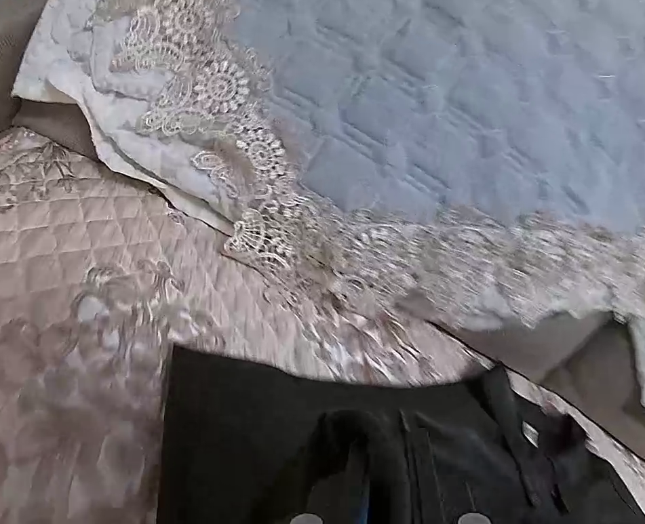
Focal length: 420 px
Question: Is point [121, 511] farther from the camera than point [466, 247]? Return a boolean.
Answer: False

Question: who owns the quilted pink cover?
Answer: Can't tell who owns it from a photo.

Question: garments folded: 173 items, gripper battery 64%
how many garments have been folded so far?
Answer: 173 items have been folded.

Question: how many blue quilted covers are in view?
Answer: just one

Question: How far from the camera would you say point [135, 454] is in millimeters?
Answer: 185 millimetres.

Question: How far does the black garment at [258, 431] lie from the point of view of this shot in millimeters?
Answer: 214 millimetres.

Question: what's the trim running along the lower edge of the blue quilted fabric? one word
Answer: Lace

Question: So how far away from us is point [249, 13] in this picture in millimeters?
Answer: 288 millimetres.

